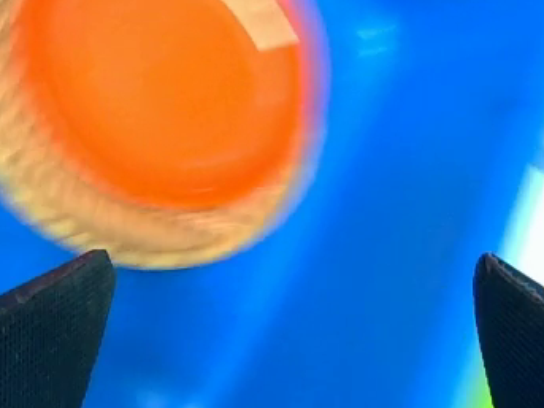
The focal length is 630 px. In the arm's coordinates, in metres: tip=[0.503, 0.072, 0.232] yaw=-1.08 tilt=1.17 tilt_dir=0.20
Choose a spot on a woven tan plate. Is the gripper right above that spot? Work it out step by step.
Woven tan plate: at (48, 191)
Spot straight below the gripper: (76, 291)
Offset right in the picture ~ -0.025 m
Offset up in the picture ~ 0.042 m
Picture right, in the arm's axes = (cos(yaw), sin(yaw)) = (cos(-1.08), sin(-1.08)) = (0.471, -0.882)
Picture up, in the arm's axes = (-sin(yaw), cos(yaw)) = (0.882, 0.471)
Move = offset right * picture right + offset up * picture up = -0.025 * (0.471, -0.882) + 0.042 * (0.882, 0.471) = (0.025, 0.042) m
New position = tip + move = (0.503, 0.072) + (0.025, 0.042) = (0.528, 0.114) m
Distance to move = sqrt(0.025**2 + 0.042**2) = 0.049 m
Lined up (within 0.02 m)? 0.049 >= 0.02, so no
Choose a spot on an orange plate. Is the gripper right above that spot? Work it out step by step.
Orange plate: at (157, 35)
Spot straight below the gripper: (76, 291)
Offset right in the picture ~ 0.017 m
Offset up in the picture ~ 0.123 m
Picture right, in the arm's axes = (cos(yaw), sin(yaw)) = (cos(-1.08), sin(-1.08)) = (0.471, -0.882)
Picture up, in the arm's axes = (-sin(yaw), cos(yaw)) = (0.882, 0.471)
Move = offset right * picture right + offset up * picture up = 0.017 * (0.471, -0.882) + 0.123 * (0.882, 0.471) = (0.116, 0.043) m
New position = tip + move = (0.503, 0.072) + (0.116, 0.043) = (0.619, 0.115) m
Distance to move = sqrt(0.116**2 + 0.043**2) = 0.124 m
Lined up (within 0.02 m)? 0.124 >= 0.02, so no
